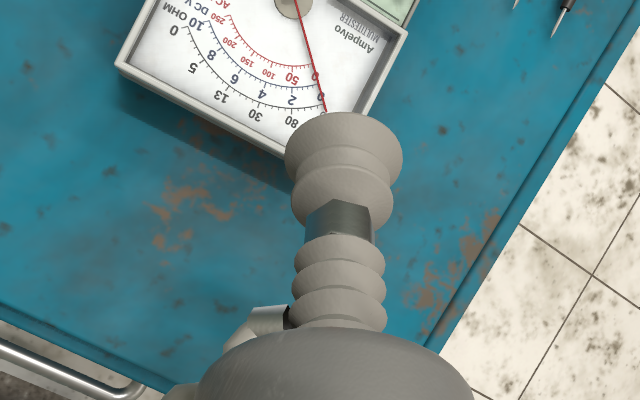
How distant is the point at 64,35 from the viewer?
0.250 meters

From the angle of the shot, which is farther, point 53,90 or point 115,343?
point 115,343

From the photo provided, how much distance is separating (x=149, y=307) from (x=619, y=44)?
0.292m

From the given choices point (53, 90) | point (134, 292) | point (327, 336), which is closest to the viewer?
point (327, 336)

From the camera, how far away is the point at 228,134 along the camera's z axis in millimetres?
277

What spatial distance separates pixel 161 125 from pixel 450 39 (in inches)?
5.97

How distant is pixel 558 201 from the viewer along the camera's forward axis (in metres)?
1.091

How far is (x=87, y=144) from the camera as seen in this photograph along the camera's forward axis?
259 mm

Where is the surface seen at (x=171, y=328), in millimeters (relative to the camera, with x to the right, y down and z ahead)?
(-71, 62, 282)

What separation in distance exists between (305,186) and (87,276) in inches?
7.51

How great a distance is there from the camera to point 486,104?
1.033 ft

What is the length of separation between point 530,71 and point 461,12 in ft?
0.172

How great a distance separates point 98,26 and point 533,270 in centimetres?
99.9

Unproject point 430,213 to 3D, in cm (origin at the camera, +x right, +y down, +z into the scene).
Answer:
(5.9, 0.7, 31.5)

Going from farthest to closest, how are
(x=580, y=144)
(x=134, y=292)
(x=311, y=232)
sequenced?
(x=580, y=144) → (x=134, y=292) → (x=311, y=232)

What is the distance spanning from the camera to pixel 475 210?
0.323m

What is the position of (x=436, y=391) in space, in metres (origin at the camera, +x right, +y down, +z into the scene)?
(0.014, 0.023, 0.070)

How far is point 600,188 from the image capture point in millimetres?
1115

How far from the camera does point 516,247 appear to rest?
1078 millimetres

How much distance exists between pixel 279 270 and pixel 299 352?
0.742ft

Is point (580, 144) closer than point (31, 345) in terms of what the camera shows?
No

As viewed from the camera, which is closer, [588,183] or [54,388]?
[54,388]

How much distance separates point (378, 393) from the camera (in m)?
0.066
